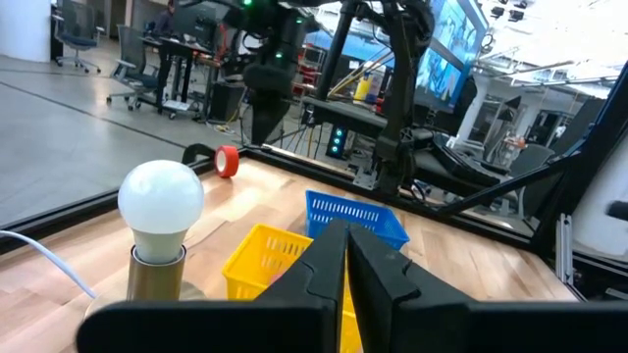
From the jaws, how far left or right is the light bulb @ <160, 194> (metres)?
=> left 0.11 m
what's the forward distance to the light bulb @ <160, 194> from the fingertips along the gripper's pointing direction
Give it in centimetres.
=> 10 cm
